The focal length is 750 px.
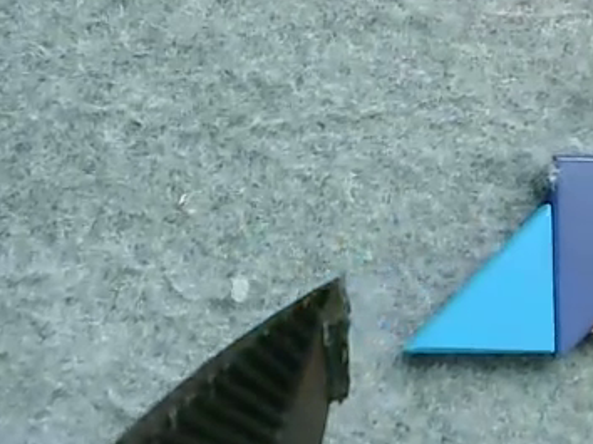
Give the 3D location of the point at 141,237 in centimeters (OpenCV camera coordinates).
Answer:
(-3.7, 0.3, 18.7)

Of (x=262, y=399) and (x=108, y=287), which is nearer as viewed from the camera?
(x=262, y=399)

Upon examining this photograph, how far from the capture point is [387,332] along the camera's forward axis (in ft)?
0.59

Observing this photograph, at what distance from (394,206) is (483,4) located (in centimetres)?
5.5

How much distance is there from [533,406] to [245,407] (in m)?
0.10

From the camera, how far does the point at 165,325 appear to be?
0.18m

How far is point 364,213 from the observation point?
183 mm

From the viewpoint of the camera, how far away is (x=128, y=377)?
0.607 ft

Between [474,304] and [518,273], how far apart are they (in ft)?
0.04

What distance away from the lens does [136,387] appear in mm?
185

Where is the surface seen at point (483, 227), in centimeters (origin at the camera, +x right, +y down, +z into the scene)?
(4.5, 0.1, 18.0)

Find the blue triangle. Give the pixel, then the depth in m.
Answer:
(506,312), 0.169 m

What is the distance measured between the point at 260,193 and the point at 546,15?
8.4 centimetres

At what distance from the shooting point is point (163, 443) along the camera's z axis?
0.09 m

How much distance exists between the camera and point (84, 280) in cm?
18.8

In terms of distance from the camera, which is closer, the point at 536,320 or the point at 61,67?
the point at 536,320

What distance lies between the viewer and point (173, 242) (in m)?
0.19
